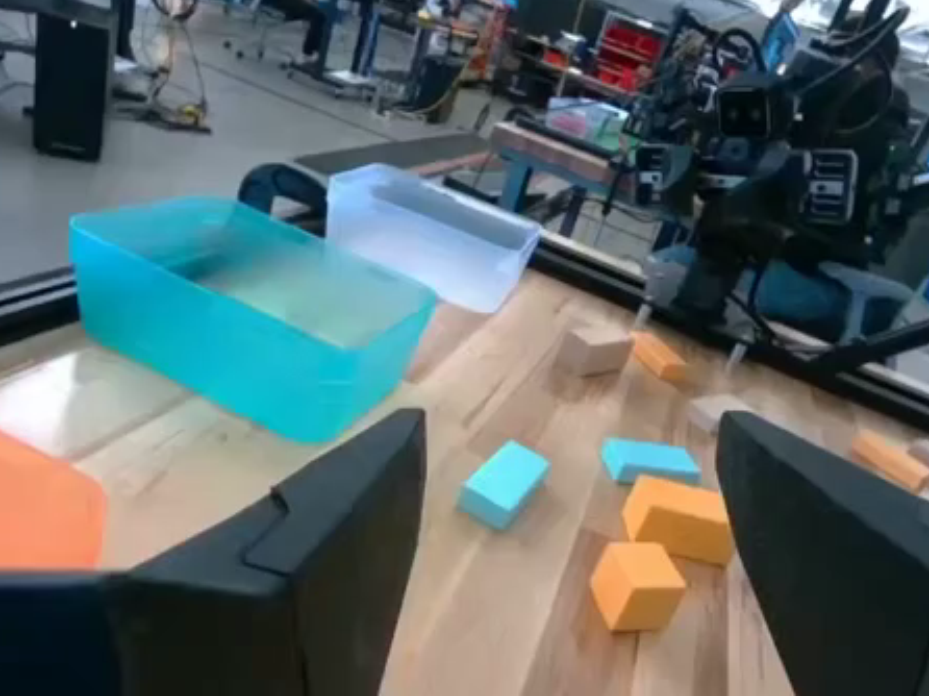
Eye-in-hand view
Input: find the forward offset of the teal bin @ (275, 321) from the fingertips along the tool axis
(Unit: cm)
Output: Along where the gripper points, the separation between its tips and the teal bin @ (275, 321) is 21.7 centimetres.
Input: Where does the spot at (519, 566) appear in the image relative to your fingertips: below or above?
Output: In the image, the spot at (519, 566) is below the fingertips.
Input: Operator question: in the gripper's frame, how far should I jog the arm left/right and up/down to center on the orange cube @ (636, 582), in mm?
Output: The sideways and vertical offset from the gripper's axis to the orange cube @ (636, 582) is 41 millimetres right and 160 millimetres down.
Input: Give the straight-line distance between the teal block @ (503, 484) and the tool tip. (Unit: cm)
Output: The distance separating the teal block @ (503, 484) from the fingertips is 26.8 centimetres.
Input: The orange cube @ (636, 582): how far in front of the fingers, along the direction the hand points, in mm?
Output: Along where the gripper points, the separation between its tips and the orange cube @ (636, 582) is 153 millimetres.
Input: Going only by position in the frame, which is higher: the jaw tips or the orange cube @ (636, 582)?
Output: The jaw tips are higher in the frame.
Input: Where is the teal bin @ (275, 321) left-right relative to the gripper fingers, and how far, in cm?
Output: The lateral move that lines the hand up with the teal bin @ (275, 321) is 13.3 centimetres left.
